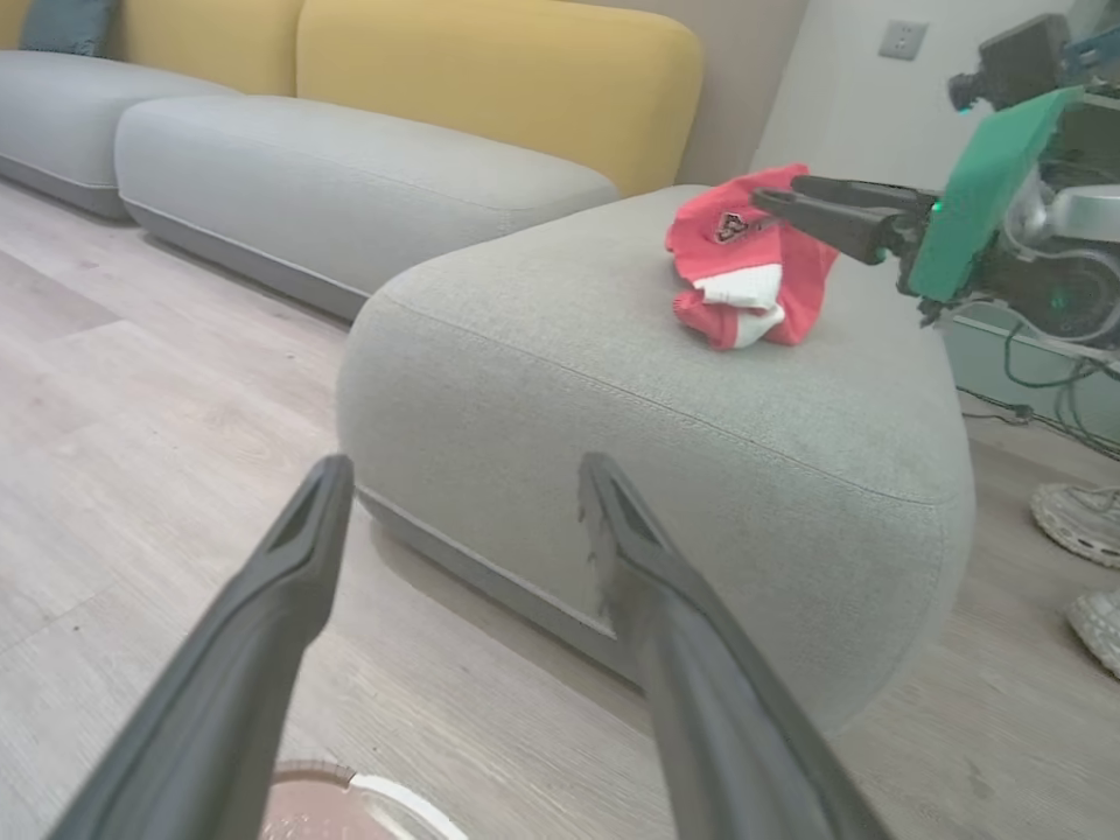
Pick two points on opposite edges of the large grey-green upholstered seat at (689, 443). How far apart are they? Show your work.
Physical size ~ 55.2 cm
Edge pixels: (369, 300), (965, 568)
Size in the image = sqrt((965 - 369)**2 + (568 - 300)**2) = 653 px
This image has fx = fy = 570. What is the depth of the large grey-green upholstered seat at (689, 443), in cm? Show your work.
Distance from the camera = focal length * physical size / size in the image = 570 * 55.2 / 653 = 48.2 cm
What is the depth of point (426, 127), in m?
1.496
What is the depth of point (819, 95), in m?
1.522
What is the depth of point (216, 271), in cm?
144.1
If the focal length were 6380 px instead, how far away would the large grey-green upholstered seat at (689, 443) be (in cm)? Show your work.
Distance from the camera = focal length * physical size / size in the image = 6380 * 55.2 / 653 = 539.3 cm
